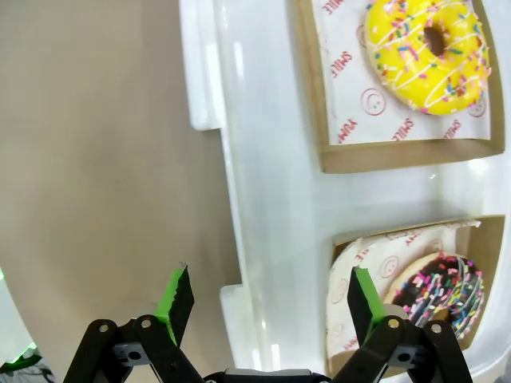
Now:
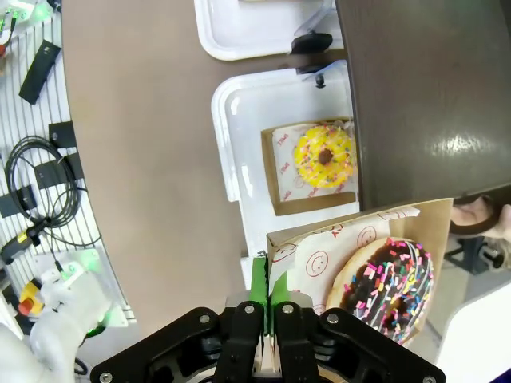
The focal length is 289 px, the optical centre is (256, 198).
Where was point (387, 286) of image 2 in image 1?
moved
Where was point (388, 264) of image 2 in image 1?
moved
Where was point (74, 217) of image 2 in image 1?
out of view
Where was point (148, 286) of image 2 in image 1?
[55, 322]
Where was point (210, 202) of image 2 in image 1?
[155, 146]
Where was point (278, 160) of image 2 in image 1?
[326, 45]
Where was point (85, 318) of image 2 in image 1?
out of view
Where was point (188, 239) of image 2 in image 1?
[109, 236]
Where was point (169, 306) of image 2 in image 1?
hidden
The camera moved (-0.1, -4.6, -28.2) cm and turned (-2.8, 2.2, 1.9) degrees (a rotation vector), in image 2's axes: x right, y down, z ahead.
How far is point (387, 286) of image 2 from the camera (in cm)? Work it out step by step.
Same point in image 1: it moved, so can't triangulate
Depth ≈ 15.7 cm
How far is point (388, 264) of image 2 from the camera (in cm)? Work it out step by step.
Same point in image 1: it moved, so can't triangulate
Depth ≈ 15.6 cm
